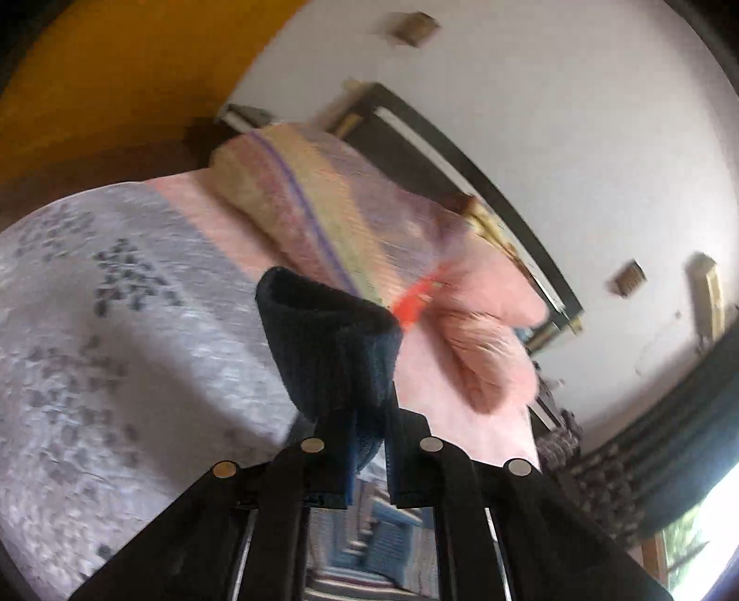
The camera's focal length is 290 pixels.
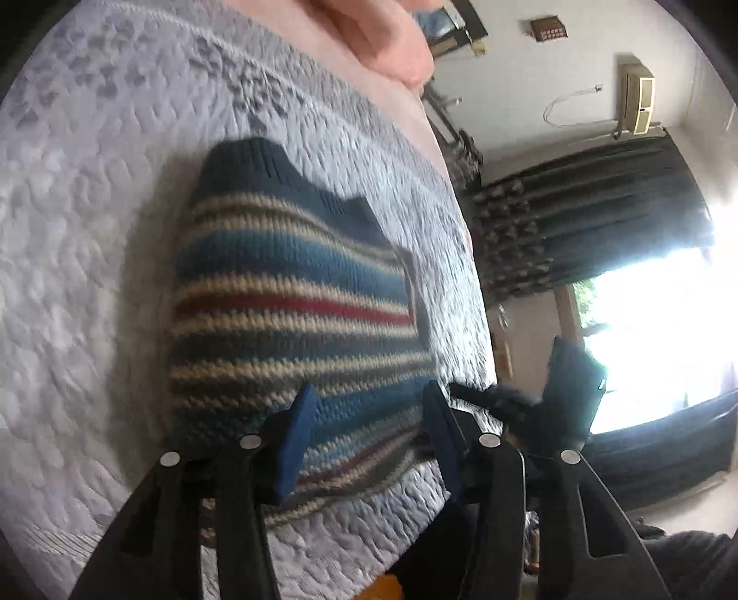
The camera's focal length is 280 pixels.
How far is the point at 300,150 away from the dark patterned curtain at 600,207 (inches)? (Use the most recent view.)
Roughly 108.1 inches.

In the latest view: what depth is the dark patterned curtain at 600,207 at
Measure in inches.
About 70.0 inches from the camera.

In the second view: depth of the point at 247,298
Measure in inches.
Maybe 5.0 inches.

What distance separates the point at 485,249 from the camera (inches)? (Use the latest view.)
95.7 inches, roughly.

